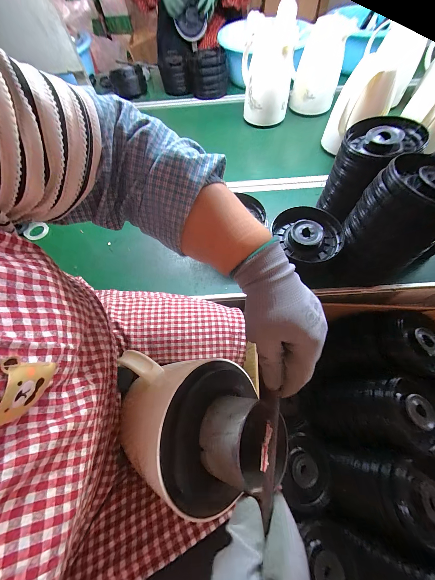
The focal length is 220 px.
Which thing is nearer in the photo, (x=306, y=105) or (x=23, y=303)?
(x=23, y=303)

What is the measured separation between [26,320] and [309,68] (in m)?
1.015

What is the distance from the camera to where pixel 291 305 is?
7.80 inches

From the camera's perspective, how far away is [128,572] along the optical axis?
8.72 inches

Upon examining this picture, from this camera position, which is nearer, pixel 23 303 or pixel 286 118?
pixel 23 303

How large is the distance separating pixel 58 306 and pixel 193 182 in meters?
0.158

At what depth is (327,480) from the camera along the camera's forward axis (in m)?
0.500

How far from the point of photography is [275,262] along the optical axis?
0.670ft

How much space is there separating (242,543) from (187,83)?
107.0cm

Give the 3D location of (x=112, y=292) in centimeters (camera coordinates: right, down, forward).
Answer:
(-19.2, 0.4, 40.3)

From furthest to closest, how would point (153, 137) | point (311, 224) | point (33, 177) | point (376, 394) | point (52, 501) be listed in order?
1. point (376, 394)
2. point (311, 224)
3. point (153, 137)
4. point (33, 177)
5. point (52, 501)

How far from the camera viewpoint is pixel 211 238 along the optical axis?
0.688 feet

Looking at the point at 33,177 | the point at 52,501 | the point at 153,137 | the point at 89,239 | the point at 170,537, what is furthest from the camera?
the point at 89,239

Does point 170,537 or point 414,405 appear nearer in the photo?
point 170,537

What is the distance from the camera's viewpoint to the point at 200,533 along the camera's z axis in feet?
0.787

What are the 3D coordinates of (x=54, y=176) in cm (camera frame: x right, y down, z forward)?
(-13.0, -9.1, 17.6)

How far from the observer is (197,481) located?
8.30 inches

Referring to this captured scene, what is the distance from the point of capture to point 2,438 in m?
0.140

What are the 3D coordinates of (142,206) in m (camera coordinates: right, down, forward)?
(-0.073, -0.082, 0.214)

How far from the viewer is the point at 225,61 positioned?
0.629 m

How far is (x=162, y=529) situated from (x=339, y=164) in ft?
2.175

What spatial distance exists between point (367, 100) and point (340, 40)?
27.1cm

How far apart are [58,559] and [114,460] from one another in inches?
5.66
